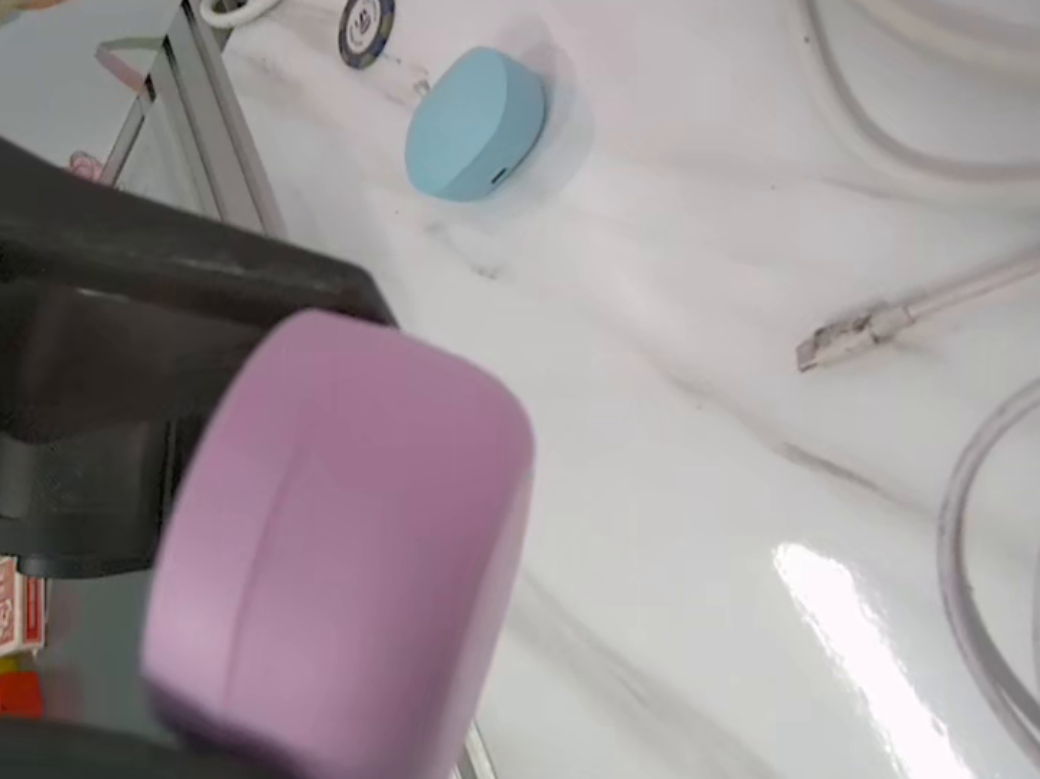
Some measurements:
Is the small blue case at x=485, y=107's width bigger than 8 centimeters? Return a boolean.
false

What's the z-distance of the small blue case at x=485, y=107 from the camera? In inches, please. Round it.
around 14 inches

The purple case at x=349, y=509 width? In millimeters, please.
around 28 millimeters

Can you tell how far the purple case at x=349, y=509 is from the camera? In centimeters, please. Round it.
around 8 centimeters

